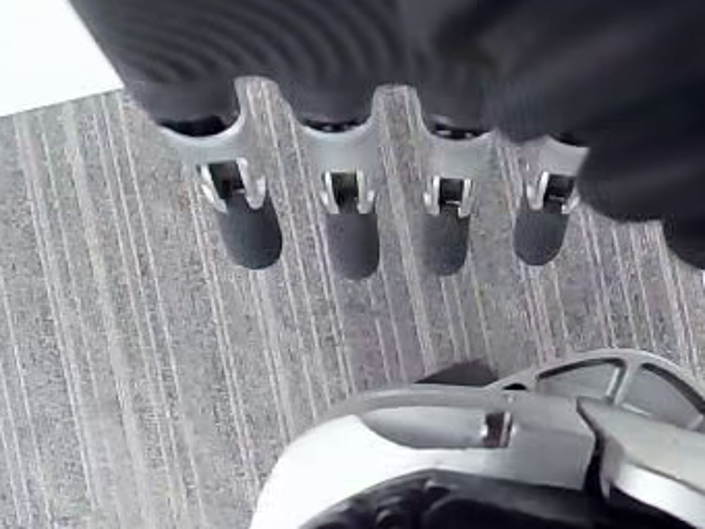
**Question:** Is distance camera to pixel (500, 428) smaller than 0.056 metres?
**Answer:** no

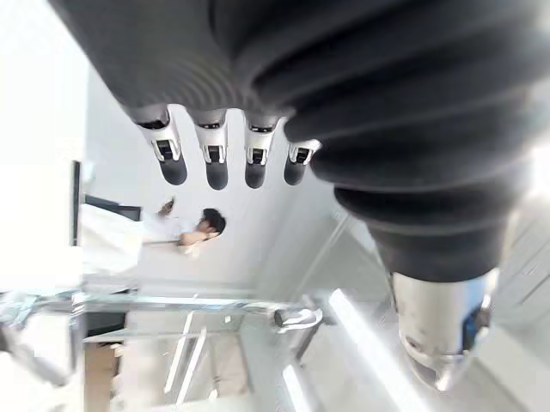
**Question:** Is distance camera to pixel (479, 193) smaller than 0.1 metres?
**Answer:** yes

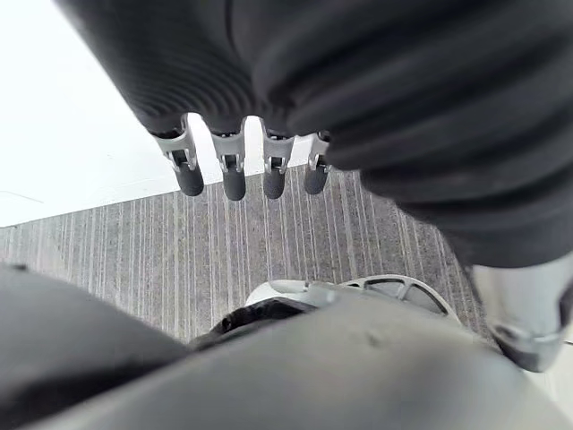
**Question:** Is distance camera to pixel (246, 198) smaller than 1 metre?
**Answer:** yes

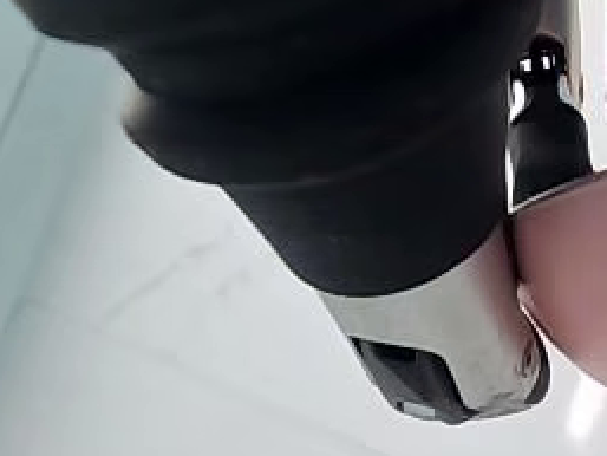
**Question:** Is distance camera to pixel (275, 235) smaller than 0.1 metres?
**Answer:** yes

